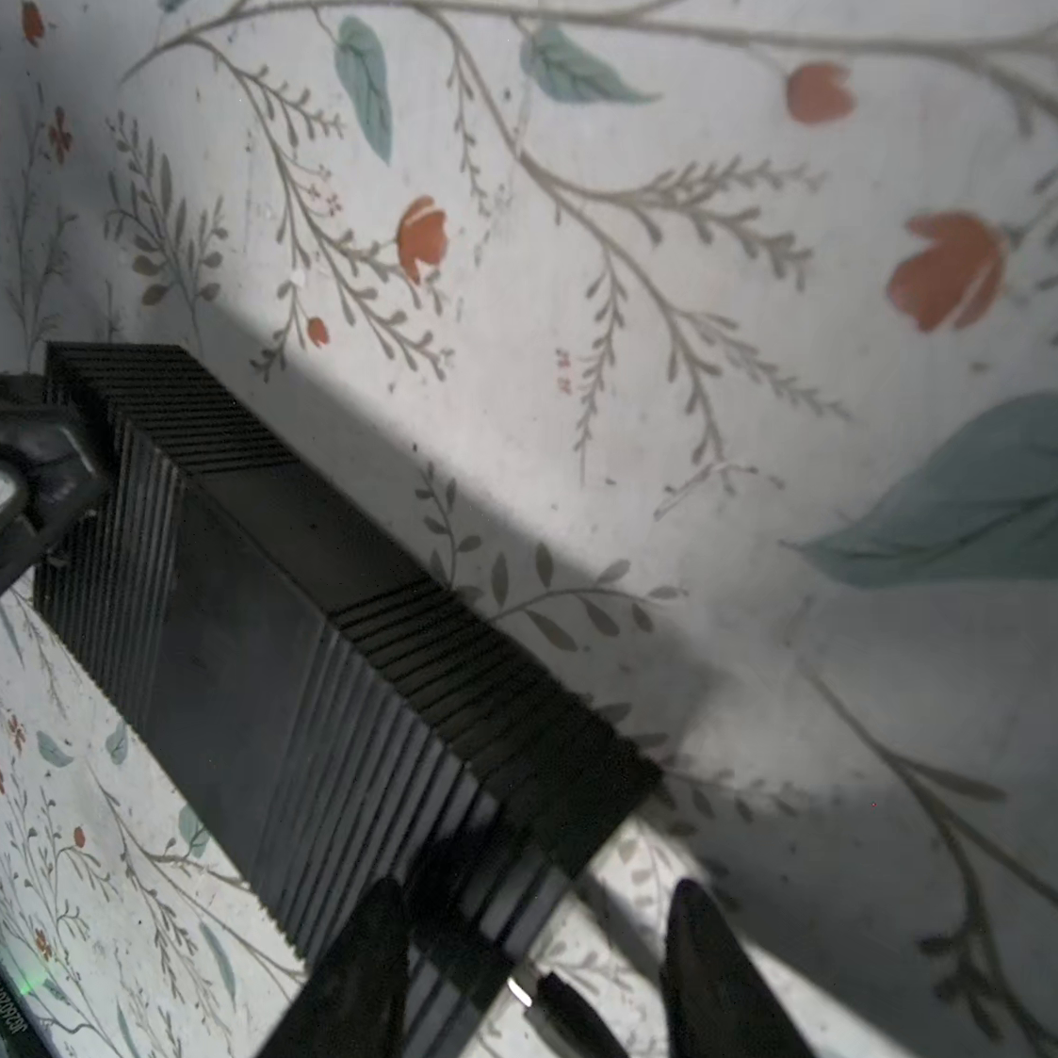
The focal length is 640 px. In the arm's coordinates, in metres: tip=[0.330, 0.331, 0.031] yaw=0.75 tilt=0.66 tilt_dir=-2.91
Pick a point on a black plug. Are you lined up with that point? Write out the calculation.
Black plug: at (569, 1014)
Where the gripper would land if it went straight down: (529, 912)
Offset right in the picture ≈ -0.002 m
Offset up in the picture ≈ -0.031 m
Picture right, in the arm's axes = (cos(yaw), sin(yaw)) = (cos(0.75), sin(0.75)) = (0.732, 0.682)
Picture up, in the arm's axes = (-sin(yaw), cos(yaw)) = (-0.682, 0.732)
Move = offset right × picture right + offset up × picture up = -0.002 × (0.732, 0.682) + (-0.031) × (-0.682, 0.732) = (0.020, -0.024) m
Target = tip + move = (0.330, 0.331) + (0.020, -0.024) = (0.350, 0.307) m
Distance to move = √(0.020² + (-0.024)²) = 0.031 m
Lined up (within 0.02 m)? 0.031 ≥ 0.02, so no
